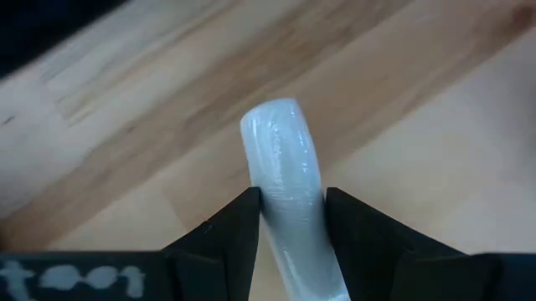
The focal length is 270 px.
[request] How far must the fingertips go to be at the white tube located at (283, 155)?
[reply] Estimated at 2 centimetres.
